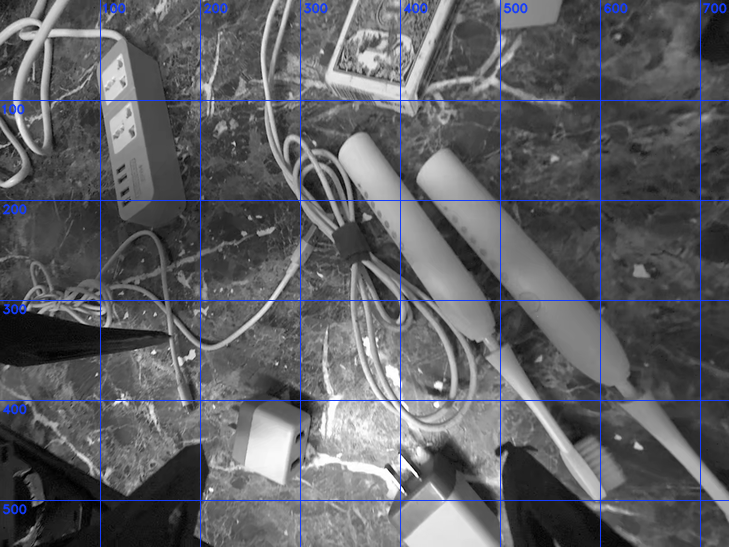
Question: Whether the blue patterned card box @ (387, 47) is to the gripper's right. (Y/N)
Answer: Y

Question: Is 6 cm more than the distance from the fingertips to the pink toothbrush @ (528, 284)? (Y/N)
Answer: N

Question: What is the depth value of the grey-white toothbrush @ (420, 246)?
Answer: Around 17.4 cm

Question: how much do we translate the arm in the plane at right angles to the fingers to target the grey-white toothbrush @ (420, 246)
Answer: Right by 3.8 cm; up by 2.7 cm

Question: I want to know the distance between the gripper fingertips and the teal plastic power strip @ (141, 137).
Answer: Around 30.3 cm

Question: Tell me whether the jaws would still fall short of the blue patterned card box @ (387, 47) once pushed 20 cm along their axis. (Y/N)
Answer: N

